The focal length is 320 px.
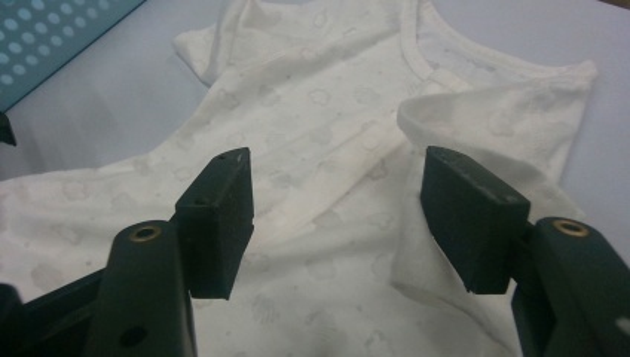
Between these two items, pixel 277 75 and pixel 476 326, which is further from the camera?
pixel 277 75

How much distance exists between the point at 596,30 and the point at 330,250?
215 mm

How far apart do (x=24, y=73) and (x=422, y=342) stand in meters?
0.430

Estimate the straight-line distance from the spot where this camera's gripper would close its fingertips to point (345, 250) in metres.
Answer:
0.073

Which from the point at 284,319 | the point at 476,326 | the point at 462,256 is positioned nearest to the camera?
the point at 462,256

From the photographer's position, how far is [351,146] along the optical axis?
0.198 metres

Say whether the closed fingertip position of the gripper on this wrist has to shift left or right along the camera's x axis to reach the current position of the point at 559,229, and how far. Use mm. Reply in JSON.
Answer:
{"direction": "right", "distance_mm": 44}

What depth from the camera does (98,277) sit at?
0.226 ft

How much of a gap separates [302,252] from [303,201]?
3.2 cm

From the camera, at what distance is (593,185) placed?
0.162m

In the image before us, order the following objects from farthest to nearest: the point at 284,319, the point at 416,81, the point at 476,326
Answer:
the point at 416,81
the point at 284,319
the point at 476,326

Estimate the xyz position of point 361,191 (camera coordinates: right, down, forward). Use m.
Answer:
(0.028, 0.008, 0.190)

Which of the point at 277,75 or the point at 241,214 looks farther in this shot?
the point at 277,75

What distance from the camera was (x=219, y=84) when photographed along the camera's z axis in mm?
239

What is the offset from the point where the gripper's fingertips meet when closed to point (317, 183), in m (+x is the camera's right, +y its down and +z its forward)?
(-0.007, -0.003, 0.085)

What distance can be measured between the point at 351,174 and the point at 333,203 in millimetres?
20

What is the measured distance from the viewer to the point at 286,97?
0.241 meters

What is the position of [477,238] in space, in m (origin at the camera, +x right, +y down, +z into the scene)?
(0.040, 0.015, 0.078)

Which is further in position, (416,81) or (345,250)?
(416,81)

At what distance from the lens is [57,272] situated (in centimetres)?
19.4

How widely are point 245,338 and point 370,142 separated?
0.427 ft

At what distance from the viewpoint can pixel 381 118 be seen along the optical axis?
210 mm

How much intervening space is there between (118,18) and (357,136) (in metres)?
0.317

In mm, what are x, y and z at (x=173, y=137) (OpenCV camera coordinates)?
(-109, -31, 248)

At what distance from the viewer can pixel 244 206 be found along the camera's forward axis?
9.7 centimetres

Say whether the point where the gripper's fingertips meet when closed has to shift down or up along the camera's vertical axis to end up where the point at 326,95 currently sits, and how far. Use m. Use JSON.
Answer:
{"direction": "up", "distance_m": 0.065}

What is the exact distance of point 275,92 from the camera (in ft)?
0.801
